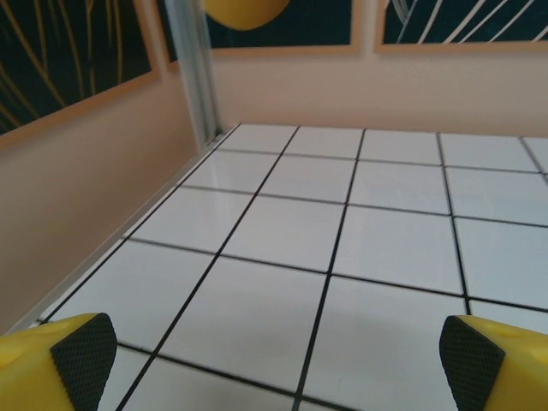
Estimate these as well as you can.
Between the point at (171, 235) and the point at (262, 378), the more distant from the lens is the point at (171, 235).
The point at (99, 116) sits 373 millimetres from the camera.
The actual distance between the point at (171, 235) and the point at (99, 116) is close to 164 millimetres.
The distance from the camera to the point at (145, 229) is 342 millimetres.
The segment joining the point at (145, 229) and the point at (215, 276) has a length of 108 millimetres.
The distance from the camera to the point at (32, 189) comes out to 303 millimetres.
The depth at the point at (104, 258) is 310 millimetres.
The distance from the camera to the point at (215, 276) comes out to 280 millimetres.
